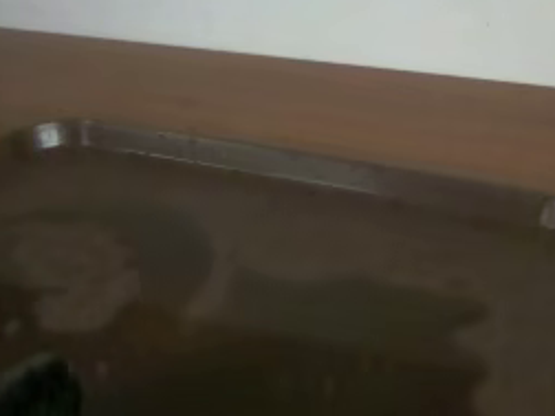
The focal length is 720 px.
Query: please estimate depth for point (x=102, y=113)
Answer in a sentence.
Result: Point (x=102, y=113) lies at roughly 59.9 centimeters from the camera.
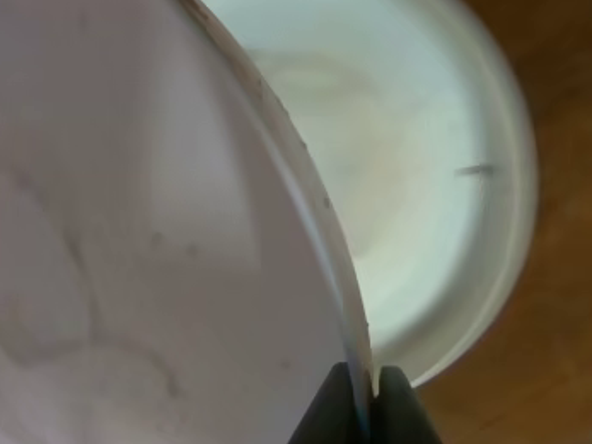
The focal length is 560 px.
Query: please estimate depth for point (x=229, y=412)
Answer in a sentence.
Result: Point (x=229, y=412) lies at roughly 11.1 centimeters from the camera.
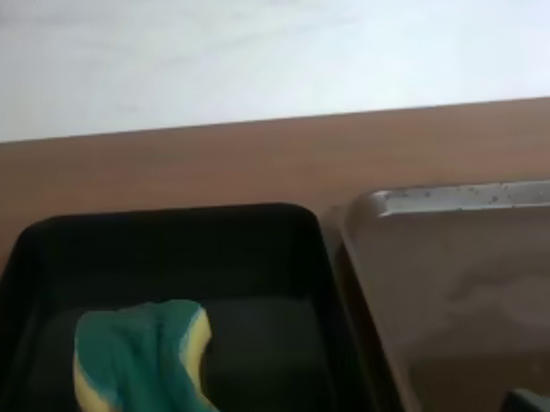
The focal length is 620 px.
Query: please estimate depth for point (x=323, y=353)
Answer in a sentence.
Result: Point (x=323, y=353) lies at roughly 34.4 centimeters from the camera.
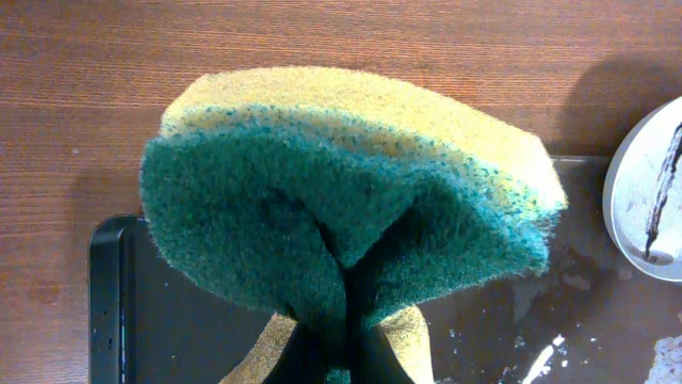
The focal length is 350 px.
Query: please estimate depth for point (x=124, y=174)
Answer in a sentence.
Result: Point (x=124, y=174) lies at roughly 29.8 centimeters from the camera.
